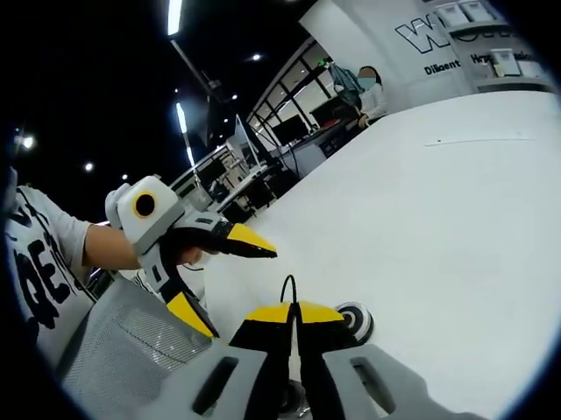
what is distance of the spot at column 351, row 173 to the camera Approximately 0.456 m.
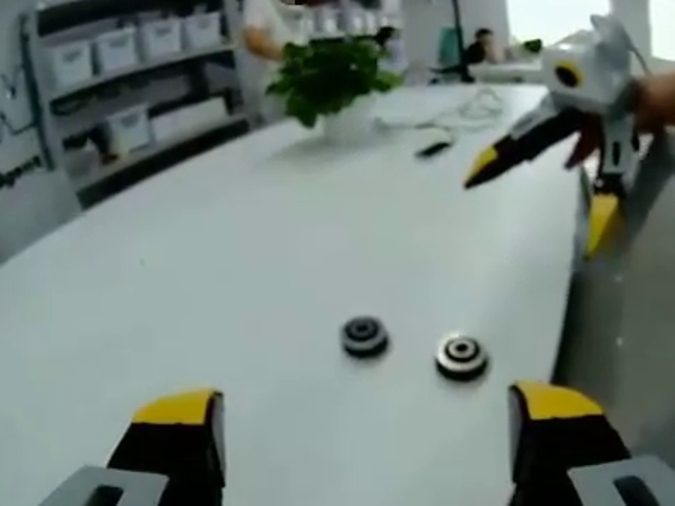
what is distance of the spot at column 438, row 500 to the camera Approximately 0.191 m.
